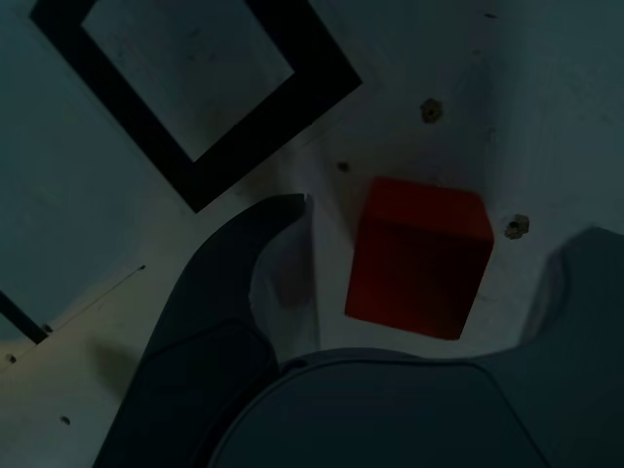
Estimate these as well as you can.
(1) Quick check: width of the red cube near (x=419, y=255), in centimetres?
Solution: It measures about 3.7 centimetres.
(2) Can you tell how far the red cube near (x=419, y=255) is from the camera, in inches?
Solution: It's 4.3 inches away.
